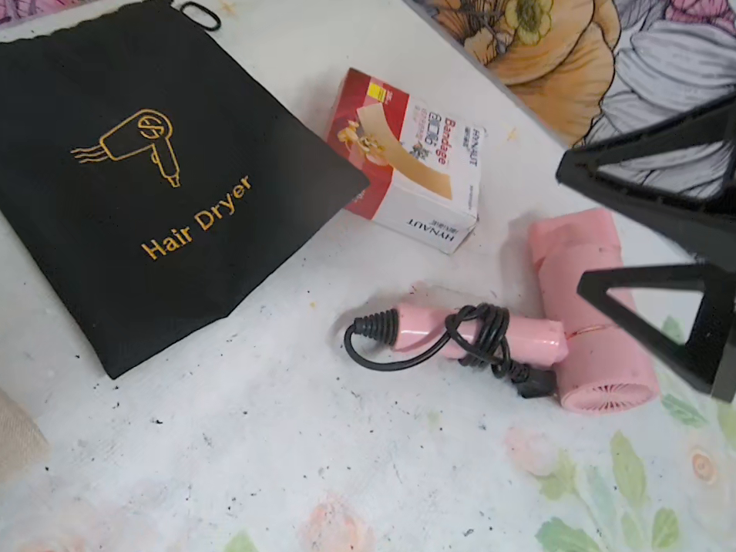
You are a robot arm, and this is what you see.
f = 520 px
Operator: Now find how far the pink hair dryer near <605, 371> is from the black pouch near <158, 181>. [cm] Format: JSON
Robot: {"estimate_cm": 34.5}
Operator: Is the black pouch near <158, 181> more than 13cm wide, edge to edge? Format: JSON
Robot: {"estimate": true}
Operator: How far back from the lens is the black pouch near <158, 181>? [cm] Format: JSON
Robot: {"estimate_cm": 37.6}
